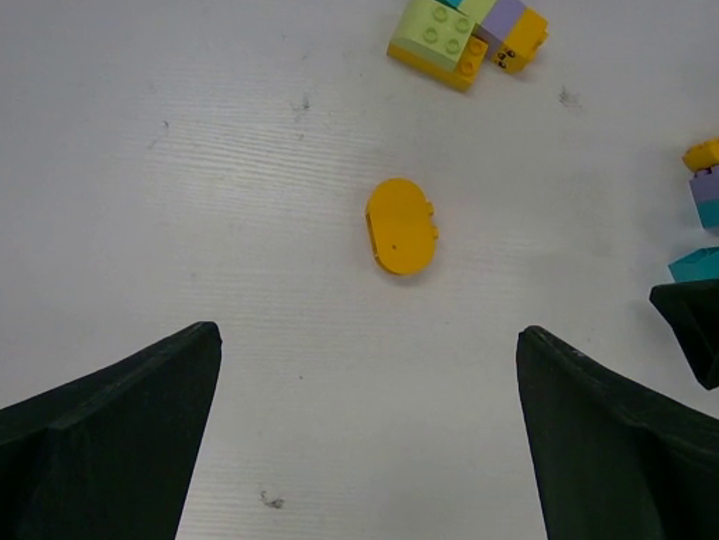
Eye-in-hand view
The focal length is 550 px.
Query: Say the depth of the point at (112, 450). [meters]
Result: Around 0.10 meters.
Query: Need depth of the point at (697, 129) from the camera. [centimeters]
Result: 40 centimeters from the camera.
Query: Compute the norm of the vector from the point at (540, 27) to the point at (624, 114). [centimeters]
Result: Approximately 10 centimeters.
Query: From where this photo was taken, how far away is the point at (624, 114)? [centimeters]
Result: 40 centimeters or so.
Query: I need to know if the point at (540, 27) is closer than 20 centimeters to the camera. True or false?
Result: False
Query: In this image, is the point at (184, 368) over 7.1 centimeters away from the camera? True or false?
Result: True
